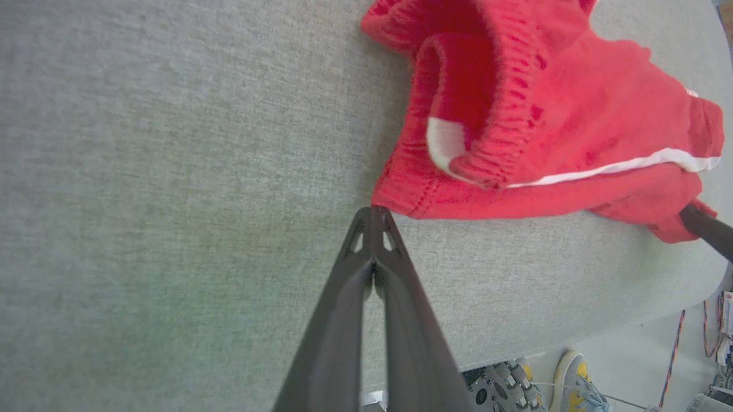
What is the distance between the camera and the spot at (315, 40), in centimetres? 10.4 cm
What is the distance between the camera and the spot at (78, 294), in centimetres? 7.9 cm
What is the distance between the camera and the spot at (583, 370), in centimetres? 76.7 cm
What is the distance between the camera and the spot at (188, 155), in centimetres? 9.0 cm
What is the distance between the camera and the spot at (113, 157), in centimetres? 8.2 cm
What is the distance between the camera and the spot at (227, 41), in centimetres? 9.1 cm
